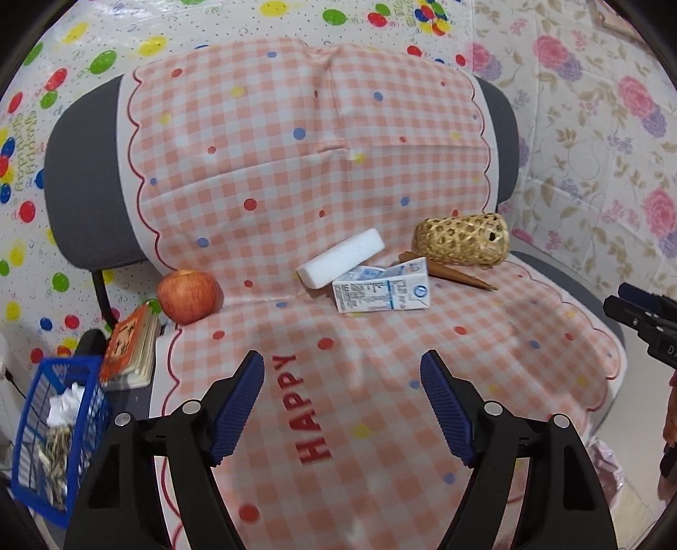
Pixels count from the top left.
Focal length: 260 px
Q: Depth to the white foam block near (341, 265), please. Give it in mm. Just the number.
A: 297
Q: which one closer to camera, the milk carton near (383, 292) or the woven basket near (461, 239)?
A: milk carton
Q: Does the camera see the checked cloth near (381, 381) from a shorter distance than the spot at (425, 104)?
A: yes
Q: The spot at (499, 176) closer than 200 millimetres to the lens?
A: no
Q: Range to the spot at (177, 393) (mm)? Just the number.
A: 200
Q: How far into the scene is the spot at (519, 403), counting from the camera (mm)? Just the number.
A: 179
